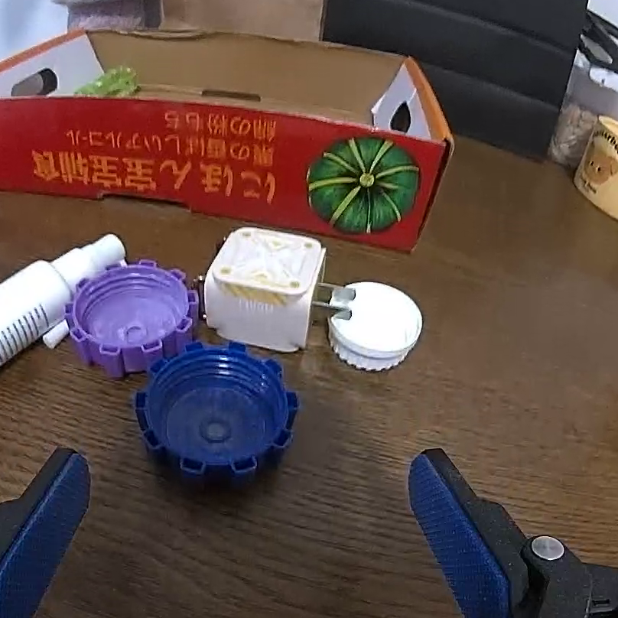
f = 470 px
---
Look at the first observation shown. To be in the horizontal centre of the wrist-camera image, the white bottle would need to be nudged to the right.
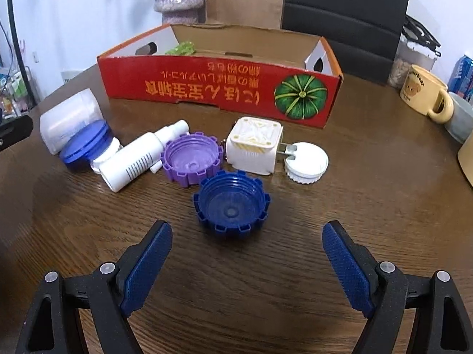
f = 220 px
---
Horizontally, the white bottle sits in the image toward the left.
